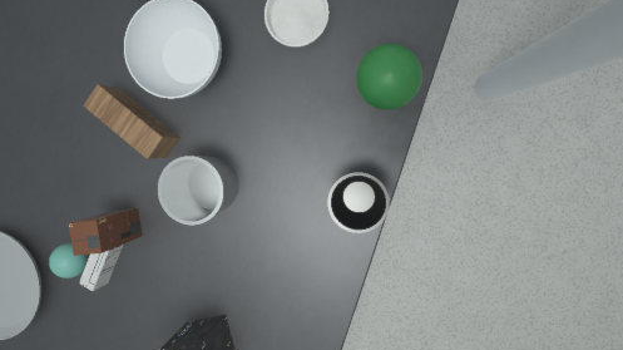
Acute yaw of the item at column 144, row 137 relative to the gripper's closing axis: 39°
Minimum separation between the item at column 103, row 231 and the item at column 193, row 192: 66 mm
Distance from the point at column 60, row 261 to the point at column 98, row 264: 43 mm
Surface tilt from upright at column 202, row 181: 90°
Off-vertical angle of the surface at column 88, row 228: 90°
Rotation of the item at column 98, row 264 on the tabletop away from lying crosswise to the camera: 65°
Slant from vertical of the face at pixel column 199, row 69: 89°
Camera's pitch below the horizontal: 82°
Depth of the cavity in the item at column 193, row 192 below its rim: 62 mm
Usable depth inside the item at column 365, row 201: 49 mm
